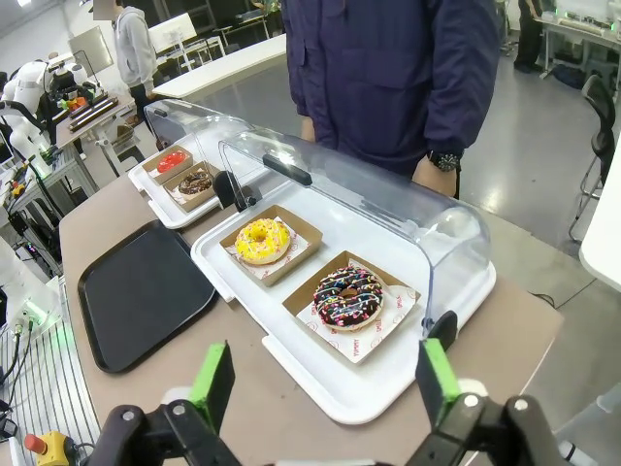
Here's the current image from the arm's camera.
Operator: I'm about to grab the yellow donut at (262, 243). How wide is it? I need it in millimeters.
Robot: Looks like 88 millimeters.
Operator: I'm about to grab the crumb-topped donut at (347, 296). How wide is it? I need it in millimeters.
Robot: Looks like 88 millimeters.
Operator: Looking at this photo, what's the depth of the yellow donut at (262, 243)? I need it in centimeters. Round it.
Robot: Its depth is about 57 centimeters.
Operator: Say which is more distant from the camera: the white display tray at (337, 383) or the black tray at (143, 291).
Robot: Looks like the black tray.
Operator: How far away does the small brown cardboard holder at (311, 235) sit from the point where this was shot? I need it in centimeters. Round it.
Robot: Maybe 57 centimeters.
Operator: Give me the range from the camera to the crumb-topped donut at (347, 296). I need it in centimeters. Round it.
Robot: Depth: 46 centimeters.
